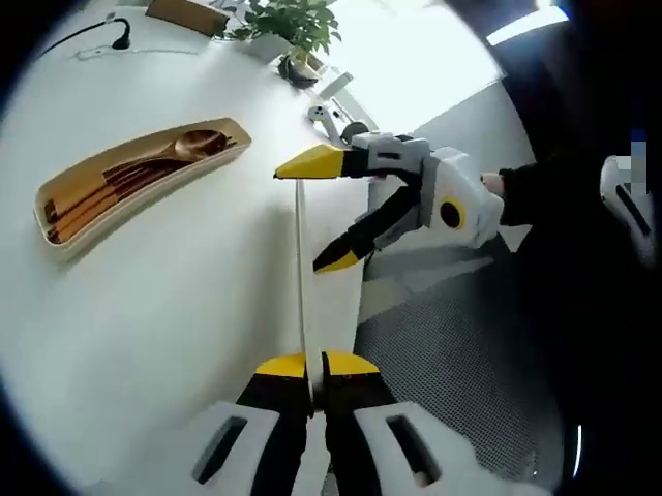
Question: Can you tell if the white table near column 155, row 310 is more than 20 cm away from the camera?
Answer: No.

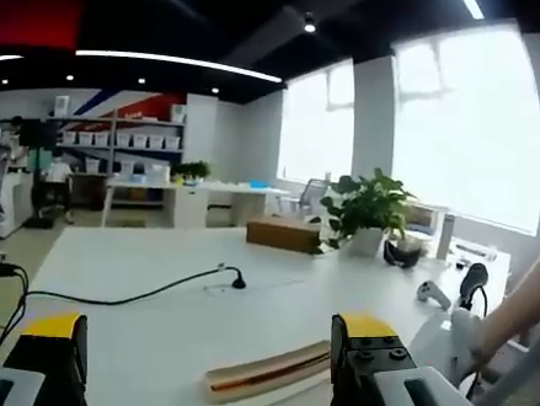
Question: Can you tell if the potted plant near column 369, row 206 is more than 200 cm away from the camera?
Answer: No.

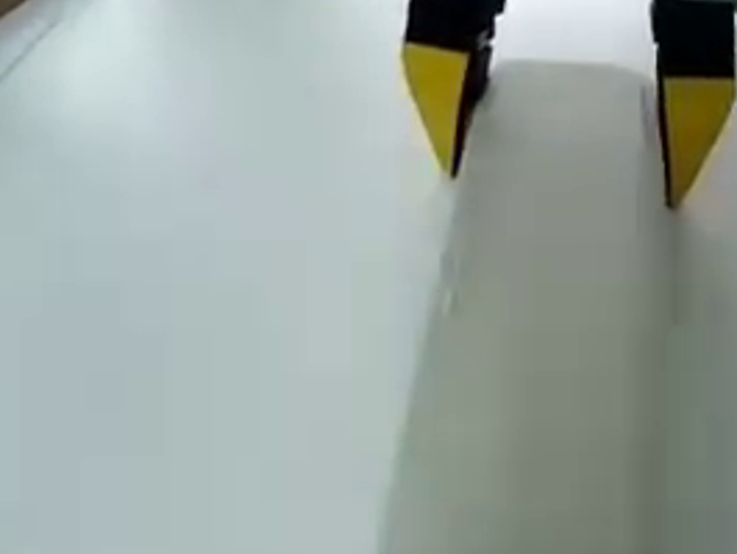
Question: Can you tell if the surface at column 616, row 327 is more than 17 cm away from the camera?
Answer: No.

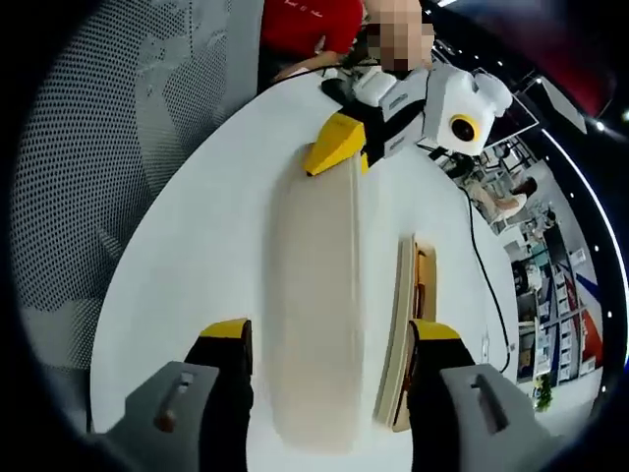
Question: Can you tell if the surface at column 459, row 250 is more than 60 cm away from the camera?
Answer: No.

